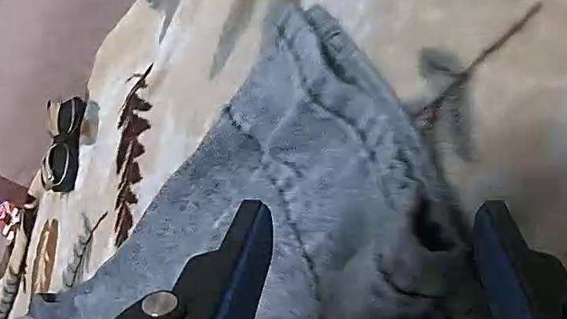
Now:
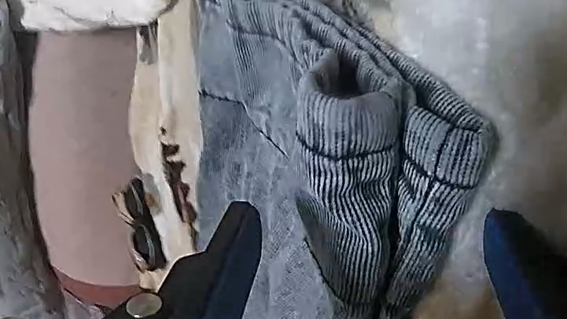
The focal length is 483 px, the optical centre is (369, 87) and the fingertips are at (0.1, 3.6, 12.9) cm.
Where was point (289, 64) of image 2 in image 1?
[357, 158]
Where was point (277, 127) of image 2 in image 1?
[302, 191]
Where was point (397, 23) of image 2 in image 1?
[470, 180]
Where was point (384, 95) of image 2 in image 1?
[452, 257]
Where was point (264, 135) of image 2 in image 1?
[274, 184]
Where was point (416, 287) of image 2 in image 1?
out of view
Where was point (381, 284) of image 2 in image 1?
out of view
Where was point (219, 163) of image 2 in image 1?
[199, 172]
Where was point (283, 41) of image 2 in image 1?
[363, 135]
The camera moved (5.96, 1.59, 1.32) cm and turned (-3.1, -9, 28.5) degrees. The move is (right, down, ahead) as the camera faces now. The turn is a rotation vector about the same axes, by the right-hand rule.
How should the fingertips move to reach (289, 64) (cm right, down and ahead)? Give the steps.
In image 1: (357, 158)
Lens distortion: small
Without the rotation = (357, 158) rotated by (3.1, 9, -28.5) degrees = (459, 112)
Parallax in x = 459 − 289 = 170 px
Pixels from centre = 459 − 369 = 90 px
Depth = (focal length × move right − pixels from centre × move ahead) / parallax = (483 × 5.96 − 90 × 1.32) / 170 = (2878.68 − 118.8) / 170 = 2759.88 / 170 = 16.2 cm
Right of the camera = (x − centre x) × depth / focal length = (289 − 369) × 16.2 / 483 = -2.7 cm
Down from the camera = (y − centre y) × depth / focal length = (64 − 87) × 16.2 / 483 = -0.8 cm
Offset = (right, down, depth) − fingertips = (-2.7, -0.8, 16.2) − (0.1, 3.6, 12.9) = (-2.8, -4.4, 3.3) cm
Would closing now pinch that exact spot? no
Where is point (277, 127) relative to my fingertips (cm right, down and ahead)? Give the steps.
In image 1: (302, 191)
Lens distortion: small
Without the rotation = (302, 191) rotated by (3.1, 9, -28.5) degrees = (426, 165)
Parallax in x = 426 − 277 = 149 px
Pixels from centre = 426 − 369 = 57 px
Depth = (focal length × move right − pixels from centre × move ahead) / parallax = (483 × 5.96 − 57 × 1.32) / 149 = (2878.68 − 75.24) / 149 = 2803.44 / 149 = 18.8 cm
Right of the camera = (x − centre x) × depth / focal length = (277 − 369) × 18.8 / 483 = -3.6 cm
Down from the camera = (y − centre y) × depth / focal length = (127 − 87) × 18.8 / 483 = 1.6 cm
Offset = (right, down, depth) − fingertips = (-3.6, 1.6, 18.8) − (0.1, 3.6, 12.9) = (-3.7, -2.0, 5.9) cm
Would closing now pinch that exact spot? no
